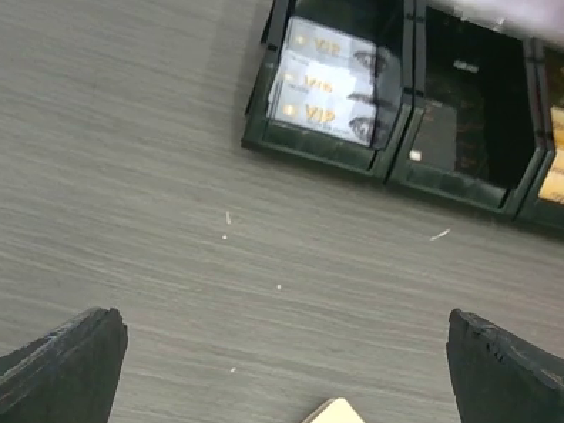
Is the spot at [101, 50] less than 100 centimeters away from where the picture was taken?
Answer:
Yep.
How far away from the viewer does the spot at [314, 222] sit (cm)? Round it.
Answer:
It's 45 centimeters away.
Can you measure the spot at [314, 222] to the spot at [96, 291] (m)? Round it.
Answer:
0.17 meters or so.
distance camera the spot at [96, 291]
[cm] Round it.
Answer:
Somewhere near 38 centimeters.
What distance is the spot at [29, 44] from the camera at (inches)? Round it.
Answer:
I'd estimate 18 inches.
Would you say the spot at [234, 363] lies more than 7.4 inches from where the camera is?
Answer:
Yep.
